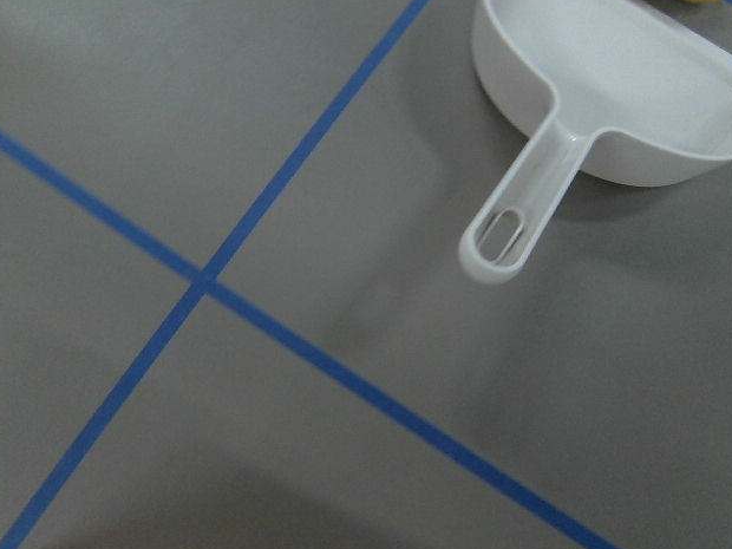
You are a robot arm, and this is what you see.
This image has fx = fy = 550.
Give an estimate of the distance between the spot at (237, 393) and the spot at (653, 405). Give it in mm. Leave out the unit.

255

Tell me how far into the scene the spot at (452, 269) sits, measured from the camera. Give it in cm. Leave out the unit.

35.3

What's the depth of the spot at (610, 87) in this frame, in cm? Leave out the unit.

39.4

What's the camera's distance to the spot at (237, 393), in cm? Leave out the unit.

32.4

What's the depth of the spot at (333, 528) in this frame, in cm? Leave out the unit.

30.9

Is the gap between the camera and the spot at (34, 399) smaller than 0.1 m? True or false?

False

